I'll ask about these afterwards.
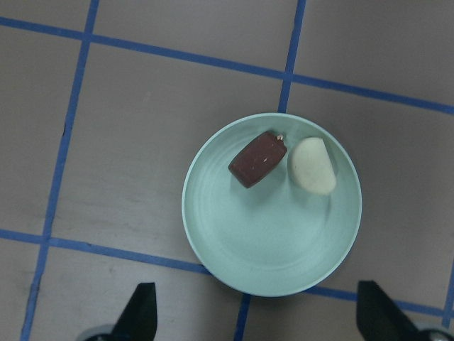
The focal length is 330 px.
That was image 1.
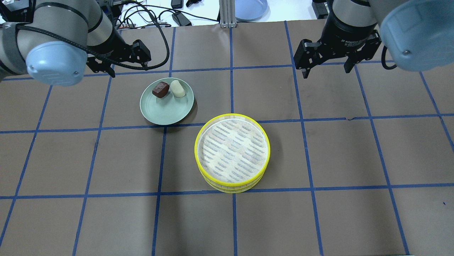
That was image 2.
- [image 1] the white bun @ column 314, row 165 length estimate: 2.4 inches.
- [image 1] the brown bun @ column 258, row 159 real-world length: 2.7 inches.
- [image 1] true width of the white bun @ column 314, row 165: 1.7 inches.
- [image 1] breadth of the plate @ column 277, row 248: 7.9 inches.
